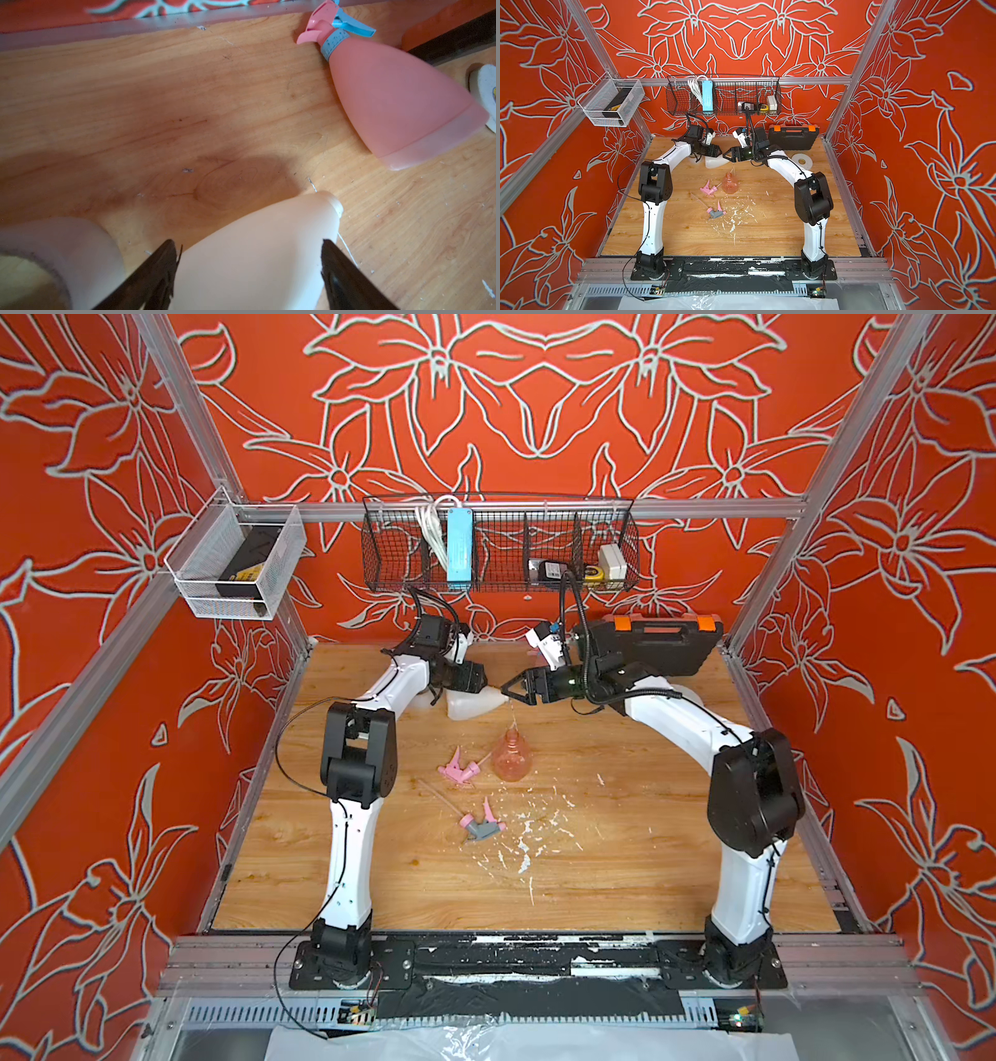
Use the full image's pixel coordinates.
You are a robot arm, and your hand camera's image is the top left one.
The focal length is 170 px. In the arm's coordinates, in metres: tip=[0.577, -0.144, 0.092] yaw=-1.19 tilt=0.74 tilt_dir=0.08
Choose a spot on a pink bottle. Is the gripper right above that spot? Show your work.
Pink bottle: pixel (397, 101)
Spot straight below the gripper: (232, 226)
Offset right in the picture ≈ 0.135 m
Offset up in the picture ≈ 0.101 m
Picture right, in the arm's axes = (cos(yaw), sin(yaw)) = (cos(-1.19), sin(-1.19)) = (0.372, -0.928)
Picture up, in the arm's axes = (-sin(yaw), cos(yaw)) = (0.928, 0.372)
Move = offset right · picture right + offset up · picture up = 0.135 · (0.372, -0.928) + 0.101 · (0.928, 0.372) = (0.144, -0.088) m
New position = tip + move = (0.577, -0.144) + (0.144, -0.088) = (0.721, -0.232) m
Length of the move = √(0.144² + (-0.088)²) = 0.169 m
Lined up (within 0.02 m)? 0.169 ≥ 0.02, so no
